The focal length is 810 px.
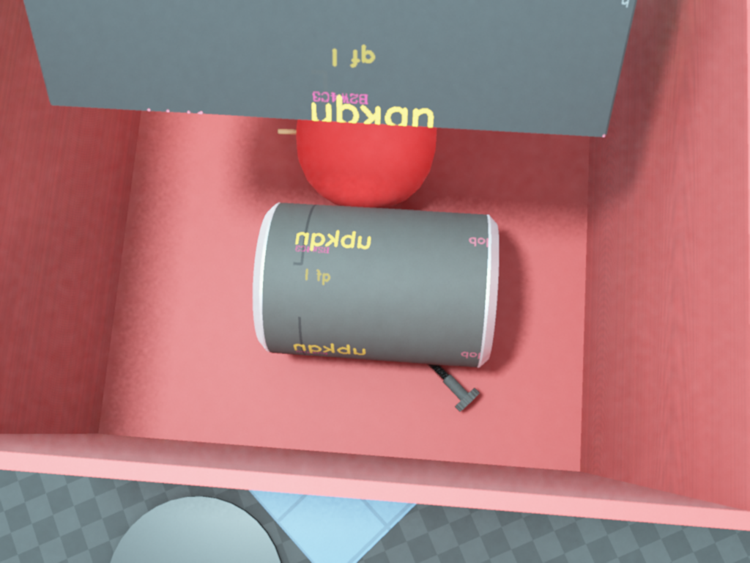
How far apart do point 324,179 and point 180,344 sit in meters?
0.123

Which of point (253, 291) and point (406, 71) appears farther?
point (253, 291)

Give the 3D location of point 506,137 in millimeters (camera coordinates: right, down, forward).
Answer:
(72, -79, 447)

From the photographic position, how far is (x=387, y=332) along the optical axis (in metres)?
0.368

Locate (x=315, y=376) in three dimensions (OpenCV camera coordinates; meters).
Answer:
(-0.031, 0.050, 0.429)

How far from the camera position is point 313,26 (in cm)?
25.0

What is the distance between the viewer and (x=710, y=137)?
24.7 cm

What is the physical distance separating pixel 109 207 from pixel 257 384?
0.396ft

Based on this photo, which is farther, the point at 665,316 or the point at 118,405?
the point at 118,405

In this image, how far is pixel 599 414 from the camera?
1.233 ft

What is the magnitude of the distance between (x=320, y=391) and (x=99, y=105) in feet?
0.667

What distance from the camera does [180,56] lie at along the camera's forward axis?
259mm

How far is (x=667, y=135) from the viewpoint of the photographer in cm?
29.3

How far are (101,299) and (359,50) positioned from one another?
0.761 ft

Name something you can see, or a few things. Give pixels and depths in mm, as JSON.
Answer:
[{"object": "can", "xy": [376, 284], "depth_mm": 361}]

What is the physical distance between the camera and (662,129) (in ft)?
0.986

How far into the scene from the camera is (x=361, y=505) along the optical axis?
418 mm
